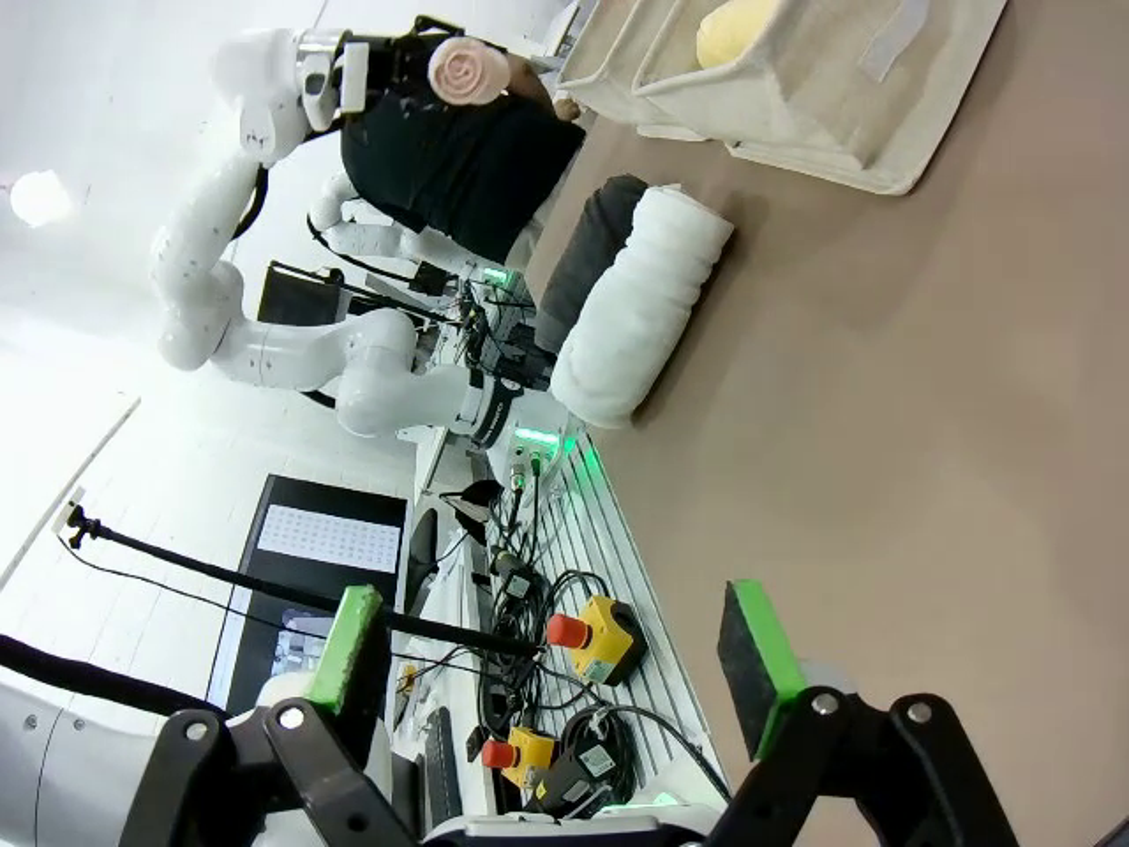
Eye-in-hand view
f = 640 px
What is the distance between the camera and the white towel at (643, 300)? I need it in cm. That's 50.5 cm.
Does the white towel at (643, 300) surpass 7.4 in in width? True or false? False.
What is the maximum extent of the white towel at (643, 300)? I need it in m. close to 0.210 m
